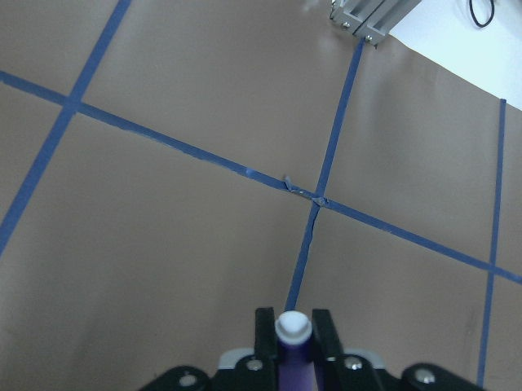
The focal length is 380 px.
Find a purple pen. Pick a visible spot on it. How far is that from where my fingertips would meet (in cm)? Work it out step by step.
Where the fingertips would meet: pixel (292, 332), depth ≈ 16.0 cm
Purple pen: pixel (292, 325), depth ≈ 14.1 cm
Forward = object depth - fingertip depth = 14.1 - 16.0 = -1.9 cm
Right of the fingertips ≈ -0.2 cm
Down from the fingertips ≈ -0.9 cm
Straight-line distance = sqrt(forward^2 + right^2 + down^2) = sqrt((-1.9)^2 + (-0.2)^2 + (-0.9)^2) = 2.1 cm
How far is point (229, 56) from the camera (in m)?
0.389
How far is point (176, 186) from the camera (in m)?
0.342
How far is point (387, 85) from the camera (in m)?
0.457
